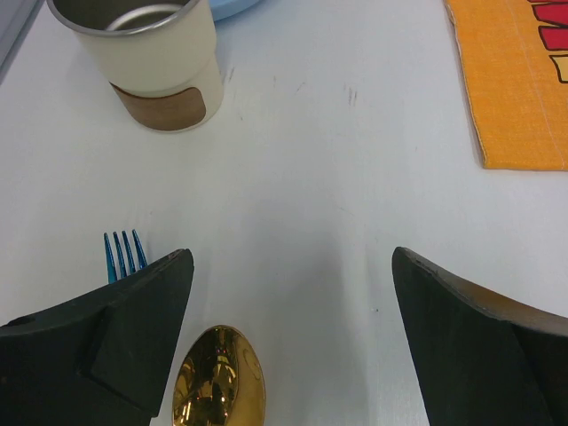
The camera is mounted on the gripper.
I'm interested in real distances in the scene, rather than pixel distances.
the point at (524, 340) distance from the point at (138, 209):
201 mm.
the point at (524, 340) camera range:
64 mm.
depth difference (the point at (85, 25) farther than the point at (418, 358)):
68 mm.
camera proximity the point at (406, 96) vs the point at (206, 230):
The point at (206, 230).
depth of the point at (138, 209):
210 mm.
